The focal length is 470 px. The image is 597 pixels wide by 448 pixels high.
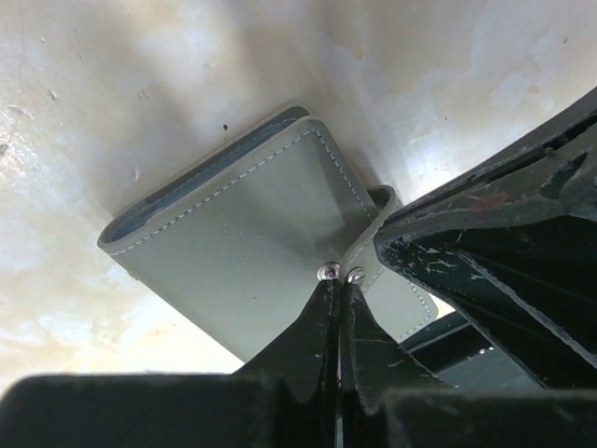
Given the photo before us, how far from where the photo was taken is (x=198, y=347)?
0.19m

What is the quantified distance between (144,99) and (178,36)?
20 mm

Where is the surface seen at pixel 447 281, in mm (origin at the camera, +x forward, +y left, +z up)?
(119, -39, -15)

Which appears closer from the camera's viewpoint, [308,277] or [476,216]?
[476,216]

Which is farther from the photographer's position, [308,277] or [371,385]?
[308,277]

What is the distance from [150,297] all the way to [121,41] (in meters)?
0.09

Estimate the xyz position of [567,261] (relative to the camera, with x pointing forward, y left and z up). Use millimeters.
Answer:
(85, -51, -7)

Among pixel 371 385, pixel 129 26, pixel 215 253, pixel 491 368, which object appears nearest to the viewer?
pixel 371 385

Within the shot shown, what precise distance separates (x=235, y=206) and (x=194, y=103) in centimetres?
3.2

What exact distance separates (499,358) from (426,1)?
0.614 feet

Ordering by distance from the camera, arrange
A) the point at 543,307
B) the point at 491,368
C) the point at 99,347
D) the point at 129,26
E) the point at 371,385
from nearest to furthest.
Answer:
the point at 371,385 → the point at 543,307 → the point at 129,26 → the point at 99,347 → the point at 491,368

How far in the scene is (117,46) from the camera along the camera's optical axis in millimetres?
127

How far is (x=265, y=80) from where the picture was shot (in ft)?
0.46

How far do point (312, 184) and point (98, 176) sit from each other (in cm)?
6.4

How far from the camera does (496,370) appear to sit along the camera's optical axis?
245 millimetres

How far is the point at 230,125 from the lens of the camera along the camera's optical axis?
0.14 metres

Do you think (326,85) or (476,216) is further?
(326,85)

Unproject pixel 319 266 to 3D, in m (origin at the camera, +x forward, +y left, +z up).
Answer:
(0.153, -0.007, -0.014)

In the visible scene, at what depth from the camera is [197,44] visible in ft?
0.43

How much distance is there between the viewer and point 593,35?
0.491ft

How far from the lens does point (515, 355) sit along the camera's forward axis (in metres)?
0.11

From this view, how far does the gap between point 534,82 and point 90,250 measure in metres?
0.16

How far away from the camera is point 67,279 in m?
0.16
